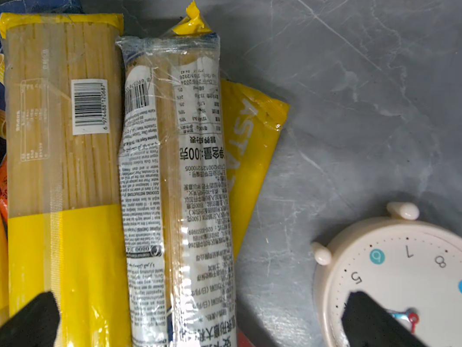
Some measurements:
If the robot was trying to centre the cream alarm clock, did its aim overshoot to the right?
no

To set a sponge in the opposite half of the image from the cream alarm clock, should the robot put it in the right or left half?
left

